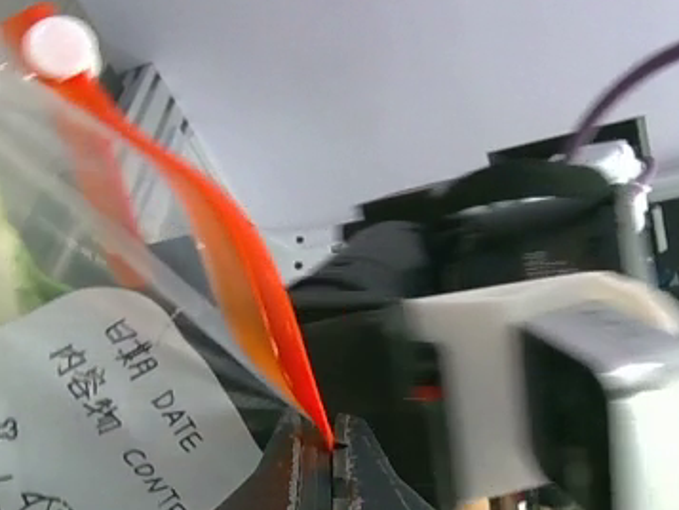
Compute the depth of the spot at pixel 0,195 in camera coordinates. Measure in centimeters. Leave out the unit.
16.6

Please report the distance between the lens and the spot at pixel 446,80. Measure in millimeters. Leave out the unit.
782

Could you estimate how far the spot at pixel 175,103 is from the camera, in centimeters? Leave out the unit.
82.7

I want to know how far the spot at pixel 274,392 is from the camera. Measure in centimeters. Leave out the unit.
14.9

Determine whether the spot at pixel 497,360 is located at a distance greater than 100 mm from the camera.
yes

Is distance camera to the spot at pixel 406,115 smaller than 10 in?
no

